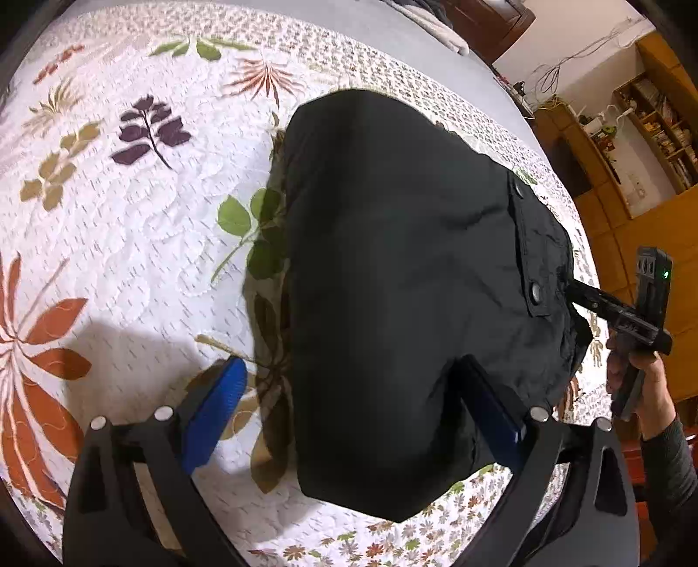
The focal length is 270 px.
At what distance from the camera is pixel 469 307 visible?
12.6 centimetres

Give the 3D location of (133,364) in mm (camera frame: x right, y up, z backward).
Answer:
(-109, -38, -97)

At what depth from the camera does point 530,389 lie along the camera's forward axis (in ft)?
0.46

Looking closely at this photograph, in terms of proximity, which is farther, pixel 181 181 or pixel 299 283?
pixel 181 181

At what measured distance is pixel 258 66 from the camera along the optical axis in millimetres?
219

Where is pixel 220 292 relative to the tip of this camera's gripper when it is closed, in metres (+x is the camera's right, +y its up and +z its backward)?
(-0.070, 0.032, -0.002)

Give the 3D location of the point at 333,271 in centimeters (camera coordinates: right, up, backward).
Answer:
(-0.7, 0.6, -10.0)

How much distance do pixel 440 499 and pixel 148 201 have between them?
0.28m

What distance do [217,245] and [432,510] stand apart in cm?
23.2

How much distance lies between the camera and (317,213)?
0.11 meters

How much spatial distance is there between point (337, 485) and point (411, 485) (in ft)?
0.10

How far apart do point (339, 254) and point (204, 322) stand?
0.08 metres

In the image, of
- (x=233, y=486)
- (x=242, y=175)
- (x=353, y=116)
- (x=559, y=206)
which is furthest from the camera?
(x=559, y=206)

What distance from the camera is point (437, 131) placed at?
15.1 centimetres

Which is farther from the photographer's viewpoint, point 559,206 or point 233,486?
point 559,206

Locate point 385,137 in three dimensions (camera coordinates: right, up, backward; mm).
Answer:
(18, 80, -126)

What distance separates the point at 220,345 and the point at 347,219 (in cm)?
8.8

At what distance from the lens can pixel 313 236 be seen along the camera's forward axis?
108 mm

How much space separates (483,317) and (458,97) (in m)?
0.57

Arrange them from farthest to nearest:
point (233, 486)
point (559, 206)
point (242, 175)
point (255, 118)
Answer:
point (559, 206)
point (255, 118)
point (242, 175)
point (233, 486)

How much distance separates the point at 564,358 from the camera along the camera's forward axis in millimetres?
182

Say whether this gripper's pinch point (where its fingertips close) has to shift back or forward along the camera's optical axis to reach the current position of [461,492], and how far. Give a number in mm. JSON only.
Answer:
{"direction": "forward", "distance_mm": 25}

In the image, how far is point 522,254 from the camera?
0.539 ft

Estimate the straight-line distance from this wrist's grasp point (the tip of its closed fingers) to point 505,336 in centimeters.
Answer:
9.0

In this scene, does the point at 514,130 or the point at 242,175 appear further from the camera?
the point at 514,130

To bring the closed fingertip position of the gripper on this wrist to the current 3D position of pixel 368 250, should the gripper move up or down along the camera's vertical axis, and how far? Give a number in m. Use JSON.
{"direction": "up", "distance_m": 0.049}

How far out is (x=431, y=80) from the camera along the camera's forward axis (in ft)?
1.39
